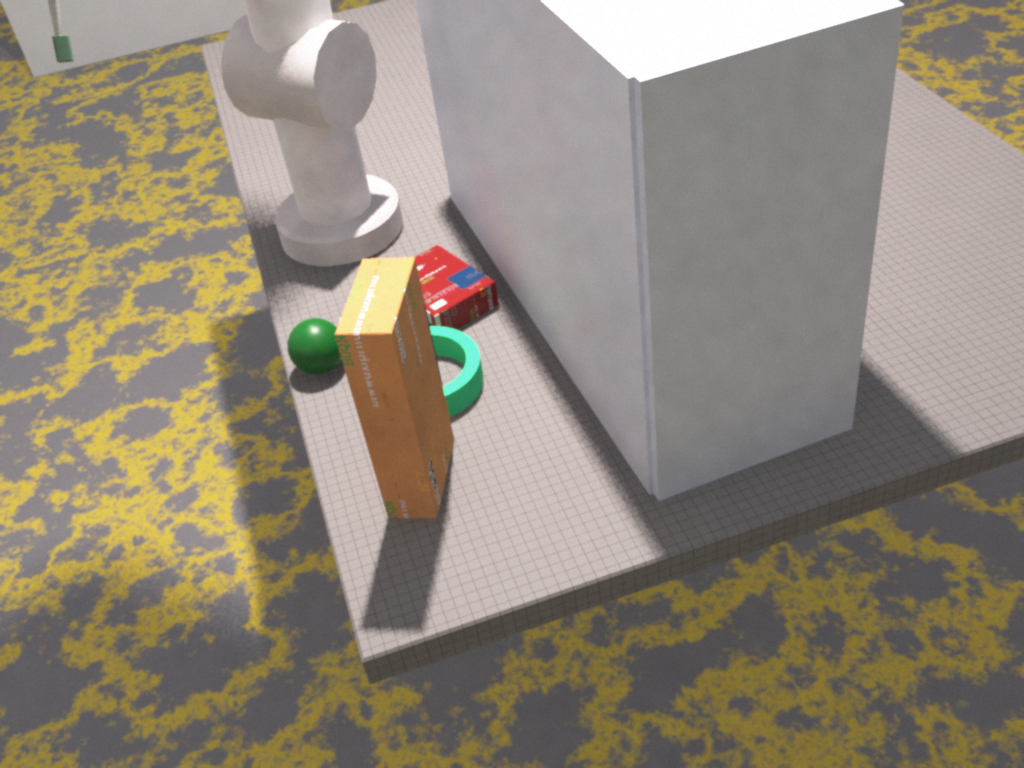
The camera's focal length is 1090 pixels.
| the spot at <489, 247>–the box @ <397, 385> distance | 0.36 metres. |
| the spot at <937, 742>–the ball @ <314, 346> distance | 0.96 metres. |
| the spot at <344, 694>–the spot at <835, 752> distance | 0.66 metres. |
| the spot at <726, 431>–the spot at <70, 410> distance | 1.63 metres. |
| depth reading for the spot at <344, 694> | 1.53 metres. |
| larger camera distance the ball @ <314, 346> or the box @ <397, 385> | The ball. |
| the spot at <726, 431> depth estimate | 0.79 metres. |
